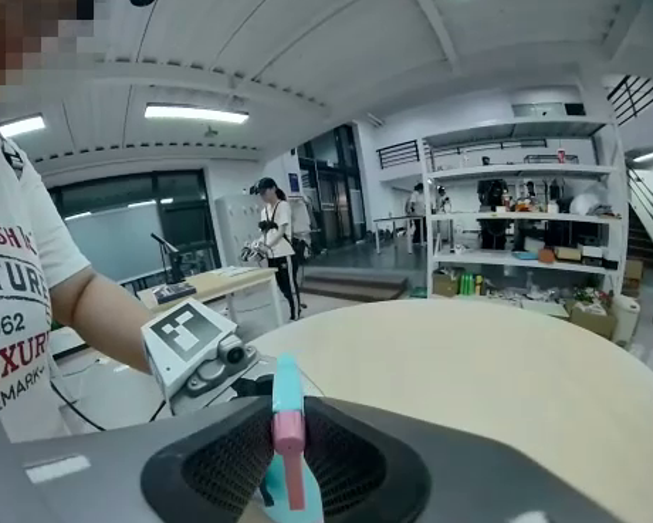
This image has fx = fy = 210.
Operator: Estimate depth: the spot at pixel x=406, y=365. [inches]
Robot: ~16 in
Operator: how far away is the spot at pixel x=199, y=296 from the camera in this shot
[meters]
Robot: ~1.19 m
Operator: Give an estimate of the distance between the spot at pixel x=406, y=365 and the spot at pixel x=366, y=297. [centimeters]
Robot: ~241 cm
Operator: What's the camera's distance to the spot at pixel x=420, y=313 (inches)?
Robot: ~25 in
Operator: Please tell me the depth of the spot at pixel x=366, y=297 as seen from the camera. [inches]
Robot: ~109 in
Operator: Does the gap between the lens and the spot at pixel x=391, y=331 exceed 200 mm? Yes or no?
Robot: yes
